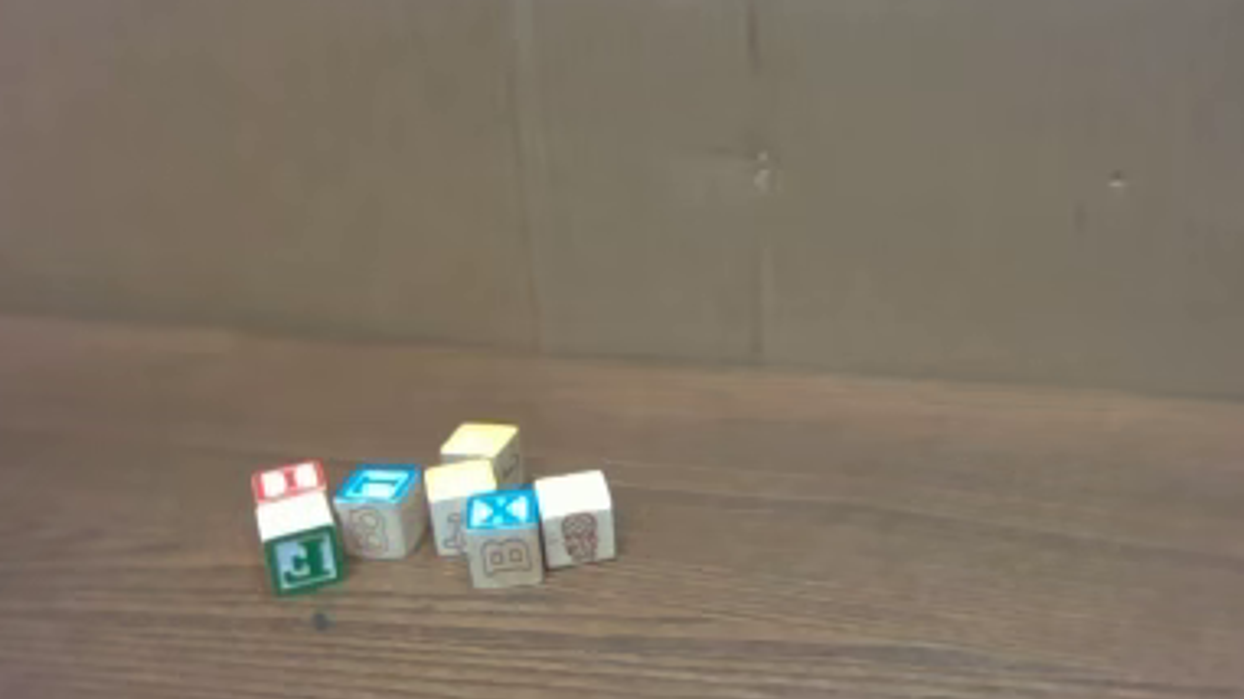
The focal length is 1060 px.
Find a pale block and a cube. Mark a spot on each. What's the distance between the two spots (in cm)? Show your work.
Pale block: pixel (488, 439), depth ~ 51.2 cm
Cube: pixel (501, 534), depth ~ 44.0 cm
Difference across the image ~ 4.2 cm
Depth difference = 51.2 - 44.0 = 7.2 cm
Total distance = sqrt(difference across the image**2 + depth difference**2) = sqrt(4.2**2 + 7.2**2) = 8.3 cm
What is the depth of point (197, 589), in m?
0.461
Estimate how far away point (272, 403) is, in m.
0.639
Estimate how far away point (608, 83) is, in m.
0.608
